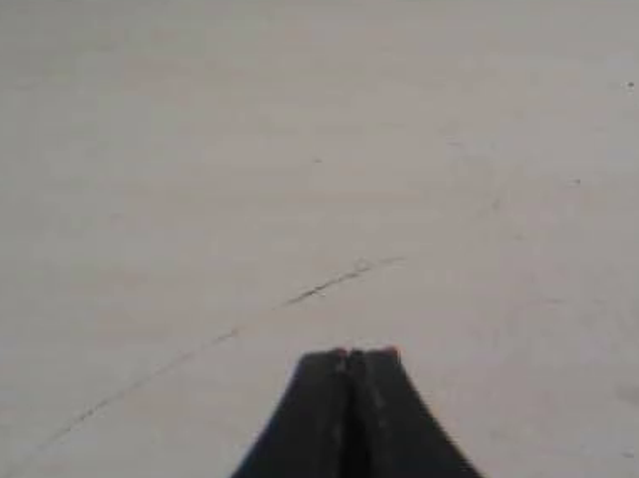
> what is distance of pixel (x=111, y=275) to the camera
Somewhere near 40.1 cm.
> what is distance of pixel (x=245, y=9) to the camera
Somewhere near 65.5 cm.
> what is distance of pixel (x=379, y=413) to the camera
Somewhere near 9.6 cm.
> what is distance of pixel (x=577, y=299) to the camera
Somewhere near 38.3 cm.
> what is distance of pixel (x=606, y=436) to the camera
Somewhere near 32.3 cm.
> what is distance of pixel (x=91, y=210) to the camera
Somewhere near 44.3 cm.
